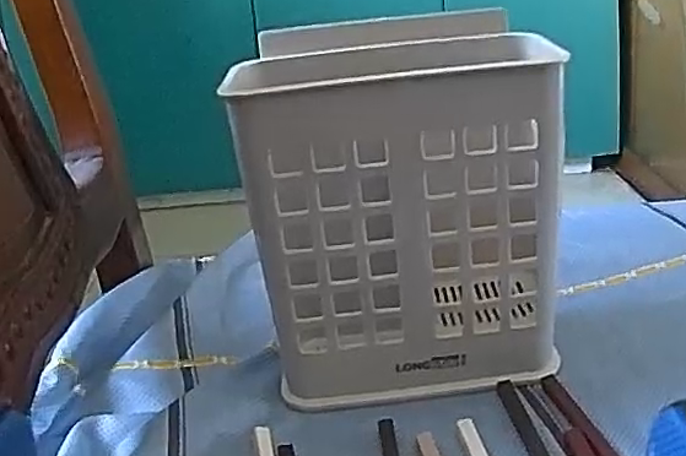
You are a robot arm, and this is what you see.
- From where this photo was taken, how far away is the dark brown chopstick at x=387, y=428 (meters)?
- roughly 0.339 meters
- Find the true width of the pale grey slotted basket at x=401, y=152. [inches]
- roughly 5.3 inches
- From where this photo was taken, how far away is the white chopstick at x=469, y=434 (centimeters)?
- roughly 32.5 centimeters
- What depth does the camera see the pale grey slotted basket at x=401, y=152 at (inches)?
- roughly 12.5 inches
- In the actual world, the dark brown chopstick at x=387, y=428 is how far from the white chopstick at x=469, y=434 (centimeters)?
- roughly 3.9 centimeters
